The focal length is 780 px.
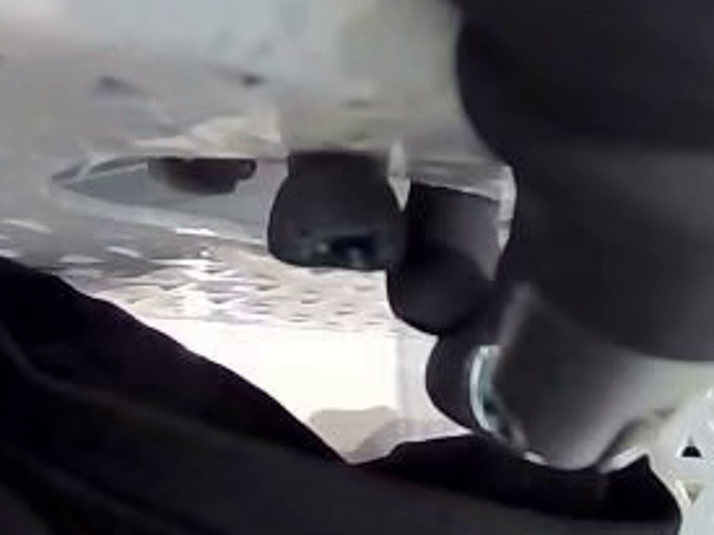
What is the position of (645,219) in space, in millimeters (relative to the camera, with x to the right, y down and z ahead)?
(24, -4, 68)

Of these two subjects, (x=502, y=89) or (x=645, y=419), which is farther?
(x=645, y=419)

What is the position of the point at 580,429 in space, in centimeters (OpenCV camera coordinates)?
(2.7, 2.0, 10.1)

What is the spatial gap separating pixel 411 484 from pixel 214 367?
0.033 m

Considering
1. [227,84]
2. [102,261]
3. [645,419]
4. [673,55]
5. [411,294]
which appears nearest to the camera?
[673,55]

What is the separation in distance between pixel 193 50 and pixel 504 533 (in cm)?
7.4

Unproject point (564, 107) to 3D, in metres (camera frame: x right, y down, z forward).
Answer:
(0.017, -0.013, 0.064)

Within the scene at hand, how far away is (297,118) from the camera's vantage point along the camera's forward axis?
9.0cm

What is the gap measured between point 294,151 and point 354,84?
2.0cm

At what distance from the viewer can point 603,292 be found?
7.8 cm

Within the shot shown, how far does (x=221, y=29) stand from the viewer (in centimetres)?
7.0

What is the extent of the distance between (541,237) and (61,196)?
2.68 inches

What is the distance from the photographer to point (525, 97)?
0.067 metres

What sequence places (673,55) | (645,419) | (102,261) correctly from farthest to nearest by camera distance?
(102,261) → (645,419) → (673,55)

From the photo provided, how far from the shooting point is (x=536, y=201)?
0.249 feet

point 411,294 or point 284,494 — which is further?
point 411,294

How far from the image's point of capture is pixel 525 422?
4.12 inches

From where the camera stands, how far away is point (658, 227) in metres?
0.068

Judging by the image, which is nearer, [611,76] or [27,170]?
[611,76]

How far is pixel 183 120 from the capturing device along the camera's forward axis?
0.088 m

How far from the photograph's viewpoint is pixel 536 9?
0.197ft

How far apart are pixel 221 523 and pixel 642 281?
56 millimetres
